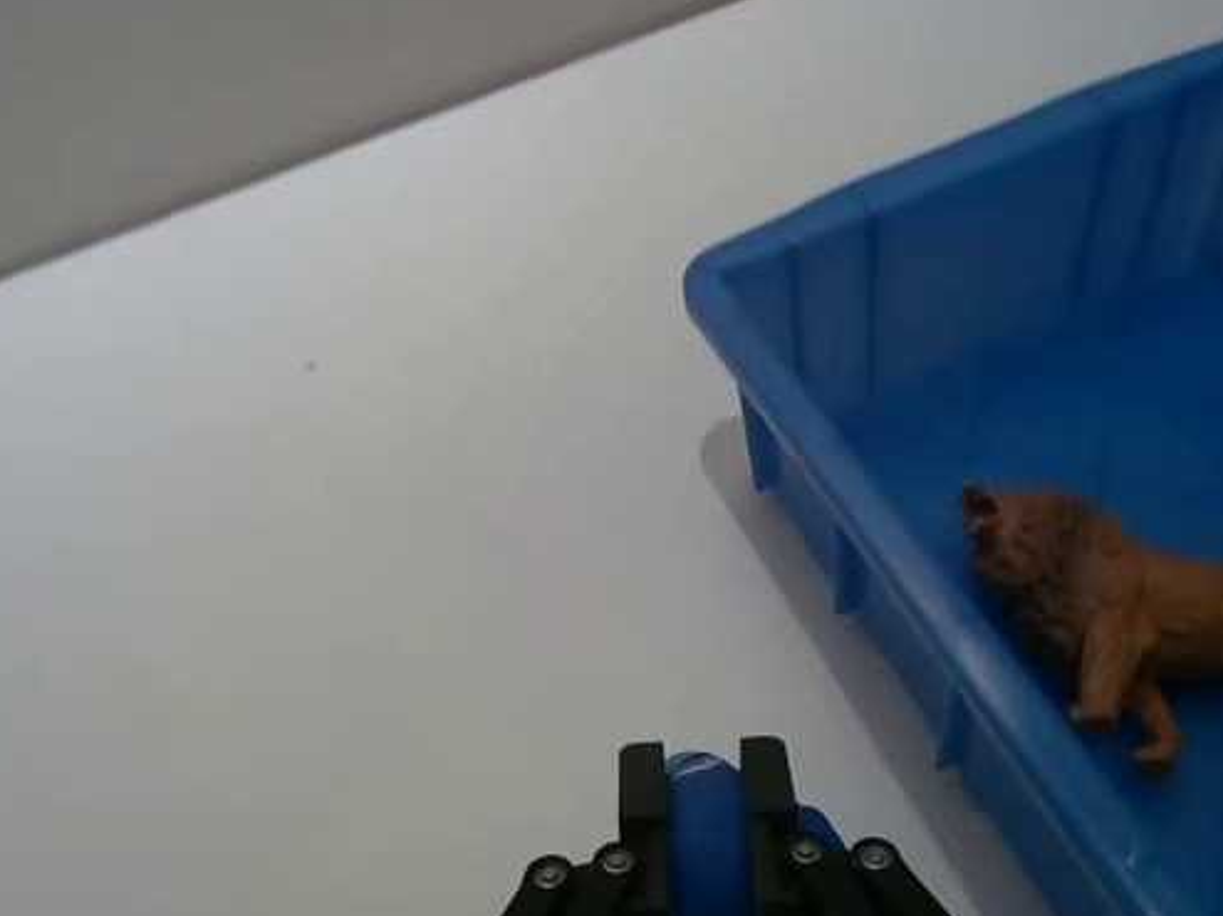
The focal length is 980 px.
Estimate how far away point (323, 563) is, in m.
0.286
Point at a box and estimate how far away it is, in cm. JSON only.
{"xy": [942, 162], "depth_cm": 24.5}
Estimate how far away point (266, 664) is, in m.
0.266
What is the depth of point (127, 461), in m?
0.327
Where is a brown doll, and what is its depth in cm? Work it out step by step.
Position in the image: (1182, 617)
Opposite edges: (1148, 770), (1214, 563)
Size in the image = √((1214 - 1148)² + (770 - 563)²) = 217 px
True size ≈ 4.7 cm
Distance from the camera = focal length · true size / size in the image = 980 · 4.7 / 217 = 21.2 cm
